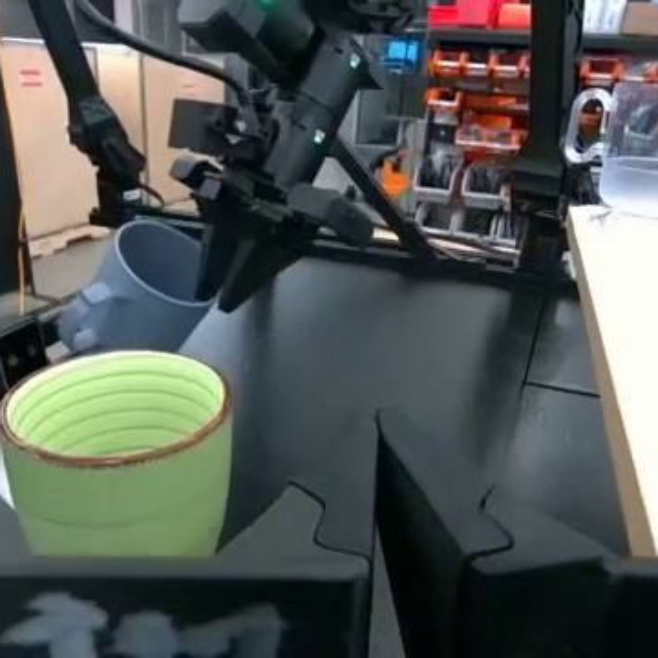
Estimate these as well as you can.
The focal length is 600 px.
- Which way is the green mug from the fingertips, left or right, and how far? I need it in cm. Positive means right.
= -10.7
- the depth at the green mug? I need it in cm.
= 27.6
